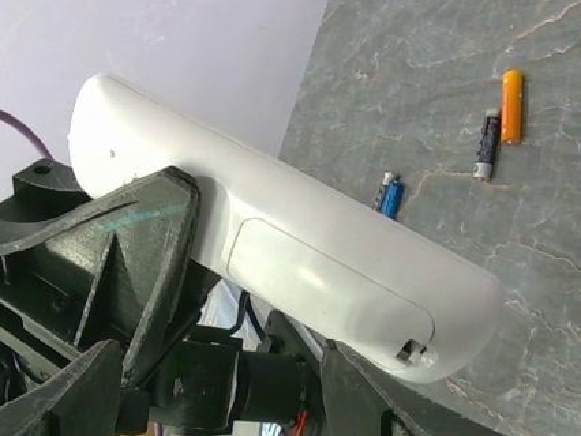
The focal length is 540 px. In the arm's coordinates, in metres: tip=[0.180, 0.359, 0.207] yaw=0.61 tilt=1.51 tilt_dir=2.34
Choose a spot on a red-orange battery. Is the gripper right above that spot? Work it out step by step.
Red-orange battery: pixel (512, 81)
Spot straight below the gripper: right of the picture
Gap right in the picture ~ 0.002 m
Gap up in the picture ~ 0.196 m
Picture right, in the arm's axes = (cos(yaw), sin(yaw)) = (cos(0.61), sin(0.61)) = (0.820, 0.573)
Picture up, in the arm's axes = (-sin(yaw), cos(yaw)) = (-0.573, 0.820)
Move = gap right * picture right + gap up * picture up = 0.002 * (0.820, 0.573) + 0.196 * (-0.573, 0.820) = (-0.111, 0.162) m
Goal = tip + move = (0.180, 0.359) + (-0.111, 0.162) = (0.069, 0.521) m
Length of the move = sqrt((-0.111)**2 + 0.162**2) = 0.196 m
Lined up (within 0.02 m)? 0.196 >= 0.02, so no
